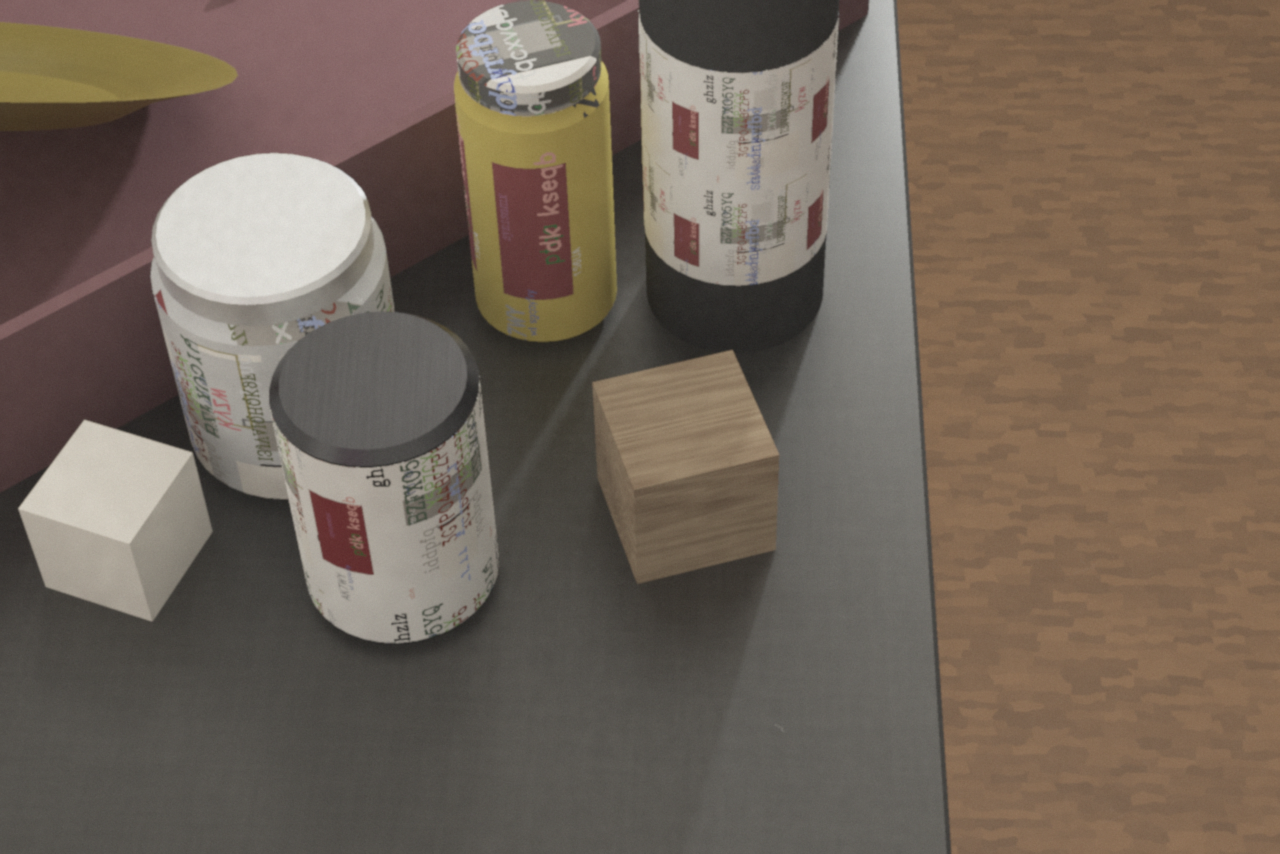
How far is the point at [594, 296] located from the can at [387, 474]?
19.2 cm

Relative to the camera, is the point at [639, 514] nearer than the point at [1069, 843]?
yes

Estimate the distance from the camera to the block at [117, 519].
84.4 cm

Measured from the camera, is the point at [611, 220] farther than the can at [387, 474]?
yes

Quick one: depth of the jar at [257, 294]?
82.7 cm

